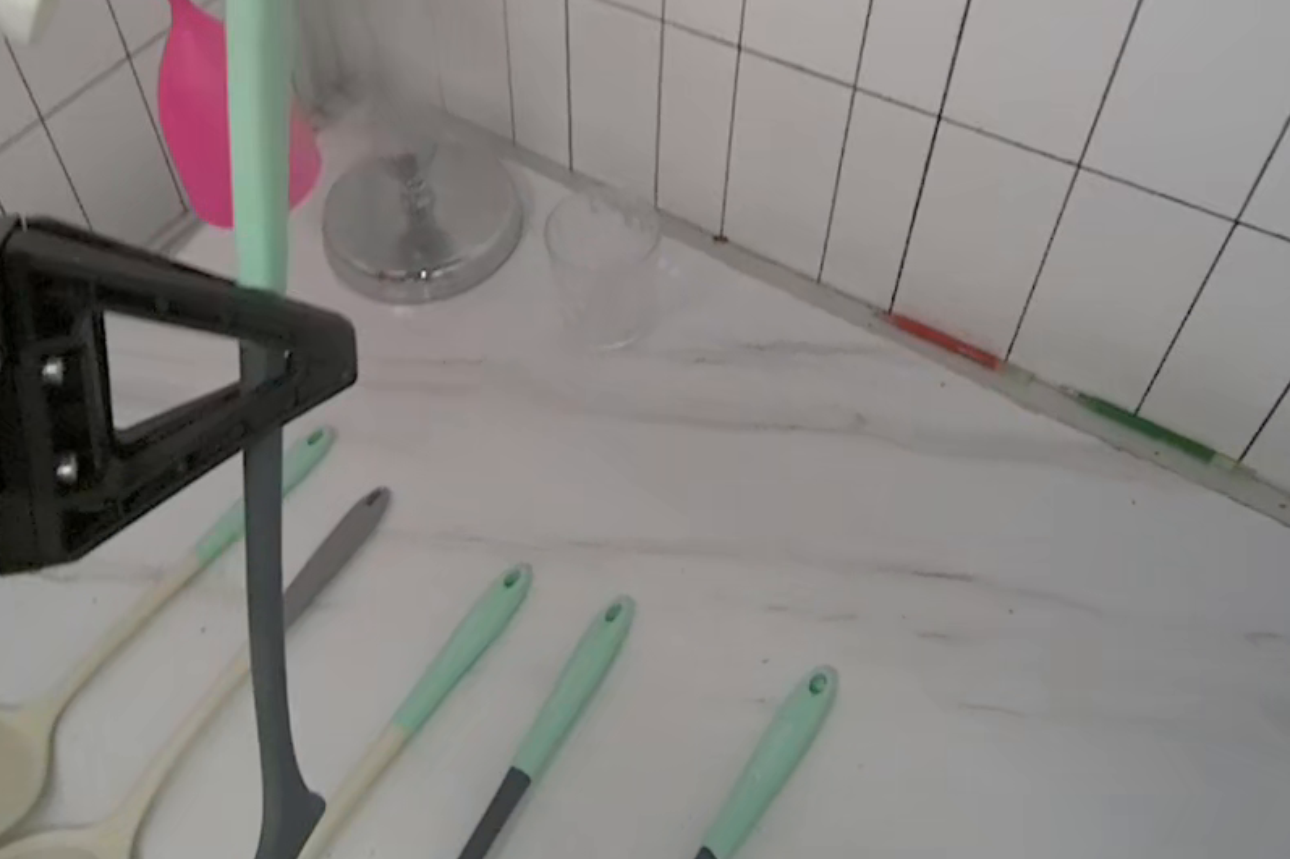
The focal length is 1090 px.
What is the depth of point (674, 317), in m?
0.727
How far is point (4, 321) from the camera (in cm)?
22.1
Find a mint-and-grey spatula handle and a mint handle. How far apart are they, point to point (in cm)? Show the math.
Mint-and-grey spatula handle: at (602, 639), depth ≈ 58.3 cm
Mint handle: at (785, 741), depth ≈ 54.0 cm
Difference across the image ≈ 9.4 cm
Depth difference = 58.3 - 54.0 = 4.3 cm
Total distance = √(difference across the image² + depth difference²) = √(9.4² + 4.3²) = 10.3 cm
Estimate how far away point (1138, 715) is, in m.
0.535
